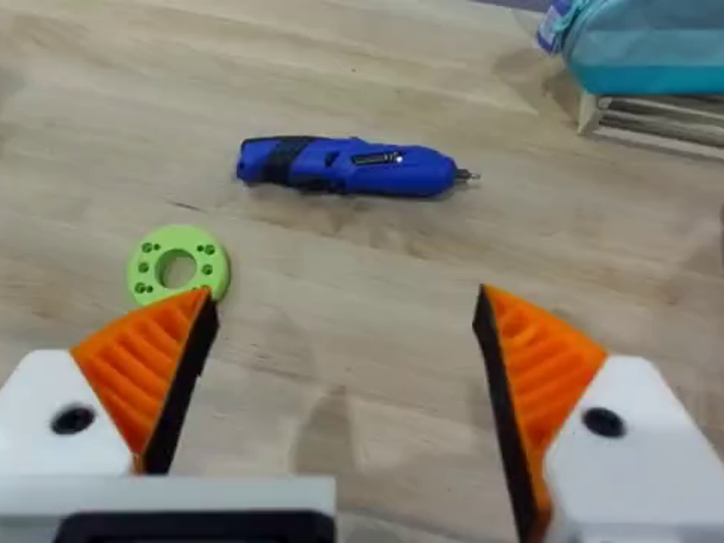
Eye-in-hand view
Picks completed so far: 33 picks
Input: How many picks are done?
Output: 33 picks have been completed.
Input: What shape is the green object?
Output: It is a flat, round ring with a hole in the middle.
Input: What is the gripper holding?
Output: The gripper isn't holding anything.
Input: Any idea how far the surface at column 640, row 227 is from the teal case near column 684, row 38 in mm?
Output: 166mm
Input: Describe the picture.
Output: An open gripper with orange and white fingers is over a wooden surface with a blue screwdriver, a green ring-shaped part and a teal case on it.
